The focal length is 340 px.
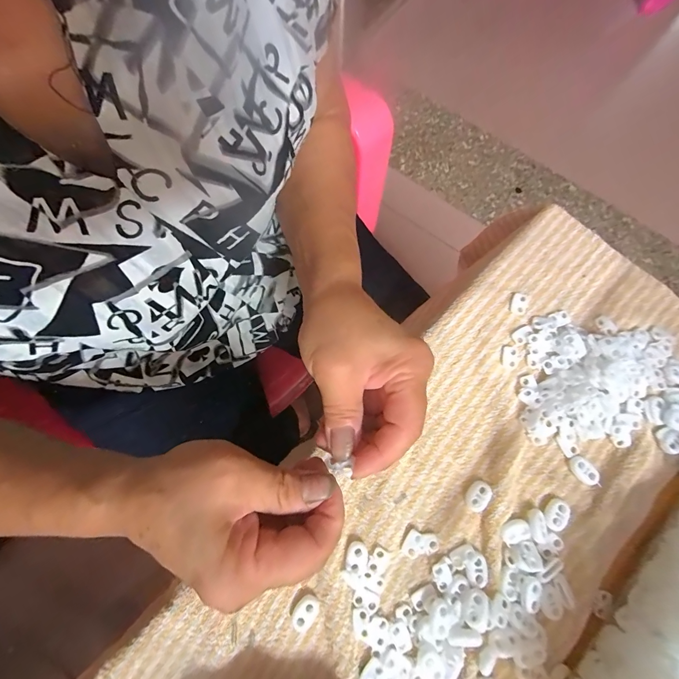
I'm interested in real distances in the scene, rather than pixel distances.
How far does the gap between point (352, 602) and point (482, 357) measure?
0.684 ft

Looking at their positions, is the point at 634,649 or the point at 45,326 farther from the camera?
the point at 634,649

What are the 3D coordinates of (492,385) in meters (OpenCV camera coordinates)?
(0.124, 0.037, 0.275)

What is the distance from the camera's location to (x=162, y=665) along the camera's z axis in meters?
0.233

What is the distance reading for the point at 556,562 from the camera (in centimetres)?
24.5

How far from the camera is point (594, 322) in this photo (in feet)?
0.956

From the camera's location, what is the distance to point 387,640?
0.234 m

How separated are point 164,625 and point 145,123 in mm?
312

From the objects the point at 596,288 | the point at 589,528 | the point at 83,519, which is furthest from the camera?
the point at 596,288

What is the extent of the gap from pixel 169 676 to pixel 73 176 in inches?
12.28

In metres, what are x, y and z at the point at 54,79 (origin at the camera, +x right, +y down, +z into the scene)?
(-0.113, -0.103, 0.134)

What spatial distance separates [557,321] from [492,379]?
0.255 feet

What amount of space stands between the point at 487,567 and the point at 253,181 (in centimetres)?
30.2

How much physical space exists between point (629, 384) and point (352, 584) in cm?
26.5

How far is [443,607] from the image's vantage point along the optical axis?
233mm

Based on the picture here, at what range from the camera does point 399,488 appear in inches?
10.16

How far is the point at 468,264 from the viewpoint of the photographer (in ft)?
1.317

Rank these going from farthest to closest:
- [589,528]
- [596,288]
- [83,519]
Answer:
[596,288]
[589,528]
[83,519]

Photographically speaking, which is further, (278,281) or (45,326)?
(278,281)

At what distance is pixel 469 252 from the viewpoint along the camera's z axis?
407mm

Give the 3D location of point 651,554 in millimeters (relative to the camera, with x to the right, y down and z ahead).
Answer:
(222, 153, 240)

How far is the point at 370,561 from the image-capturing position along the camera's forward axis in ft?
0.803

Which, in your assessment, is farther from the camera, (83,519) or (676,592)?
(676,592)
